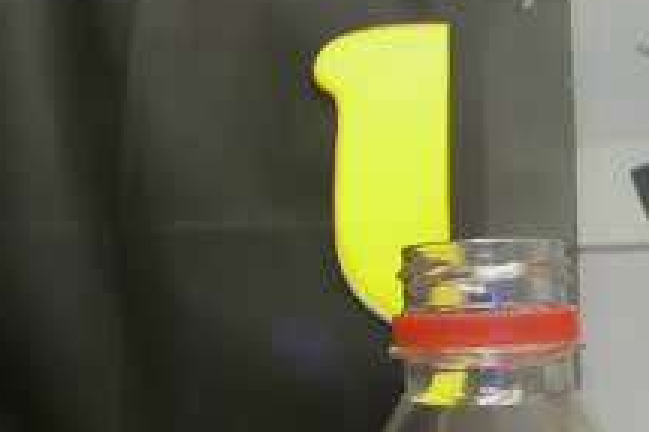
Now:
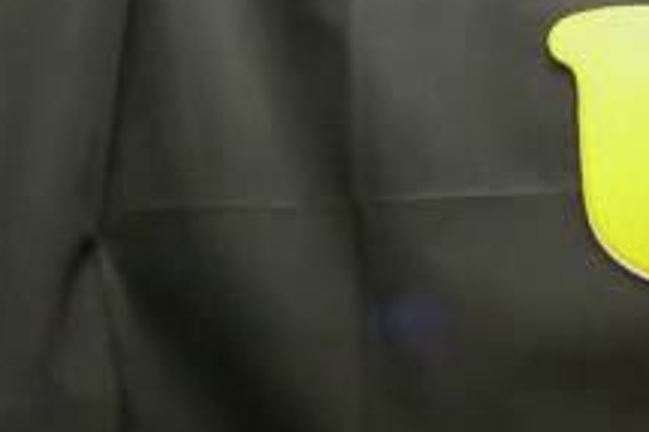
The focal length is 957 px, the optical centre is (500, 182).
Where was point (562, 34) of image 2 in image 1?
[328, 59]
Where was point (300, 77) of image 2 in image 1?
[87, 102]
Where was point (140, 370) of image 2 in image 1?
out of view
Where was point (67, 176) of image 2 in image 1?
out of view
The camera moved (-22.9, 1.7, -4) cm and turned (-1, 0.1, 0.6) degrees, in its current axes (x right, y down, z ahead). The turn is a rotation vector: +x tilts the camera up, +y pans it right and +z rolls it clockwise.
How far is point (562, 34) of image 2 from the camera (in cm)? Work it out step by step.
Match in image 1: (328, 59)
Lens distortion: too large to triangulate
Depth by eye ≈ 91.6 cm
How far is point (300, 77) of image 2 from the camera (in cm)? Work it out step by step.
Match in image 1: (87, 102)
Lens distortion: too large to triangulate
Depth by eye ≈ 97.1 cm
